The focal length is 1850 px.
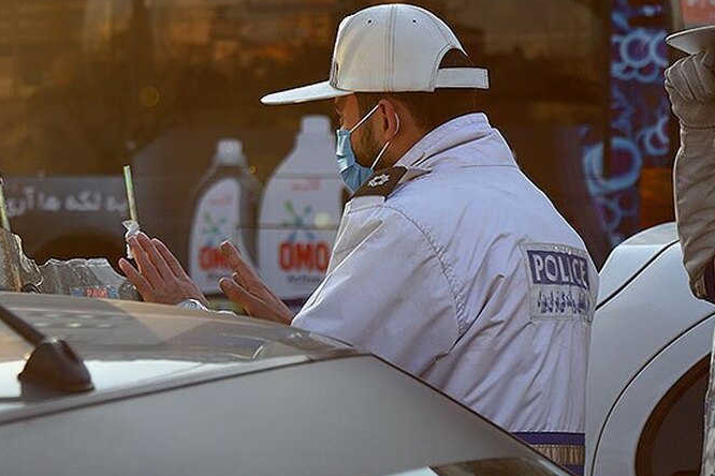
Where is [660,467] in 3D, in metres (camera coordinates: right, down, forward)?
(0.68, 0.52, 4.21)

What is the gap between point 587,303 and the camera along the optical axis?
11.2 ft

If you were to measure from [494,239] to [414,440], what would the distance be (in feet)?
4.02

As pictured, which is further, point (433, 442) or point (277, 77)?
point (277, 77)

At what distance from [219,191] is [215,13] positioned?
1.20 m

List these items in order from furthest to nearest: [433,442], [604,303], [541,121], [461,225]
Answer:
1. [541,121]
2. [604,303]
3. [461,225]
4. [433,442]

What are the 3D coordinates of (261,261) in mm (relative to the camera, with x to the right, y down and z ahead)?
(-617, 148, 11883)

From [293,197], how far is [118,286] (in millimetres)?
8357

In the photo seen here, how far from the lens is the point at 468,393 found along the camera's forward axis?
10.6 ft

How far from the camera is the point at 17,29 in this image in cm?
1290

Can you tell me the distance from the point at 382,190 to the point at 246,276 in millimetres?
355

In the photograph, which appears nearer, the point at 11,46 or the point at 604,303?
the point at 604,303

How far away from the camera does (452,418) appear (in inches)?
84.9

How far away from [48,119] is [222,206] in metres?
1.48

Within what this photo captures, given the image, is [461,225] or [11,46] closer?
[461,225]

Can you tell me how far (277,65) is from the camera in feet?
39.5

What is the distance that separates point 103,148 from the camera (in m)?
12.5

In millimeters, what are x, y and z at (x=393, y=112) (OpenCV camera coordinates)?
(68, -237, 3480)

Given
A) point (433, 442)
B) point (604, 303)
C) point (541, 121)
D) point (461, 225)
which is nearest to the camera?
point (433, 442)

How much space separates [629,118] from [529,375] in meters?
7.92

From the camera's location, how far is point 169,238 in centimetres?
1226

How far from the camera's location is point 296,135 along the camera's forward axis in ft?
39.0

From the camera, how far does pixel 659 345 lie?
4271 millimetres
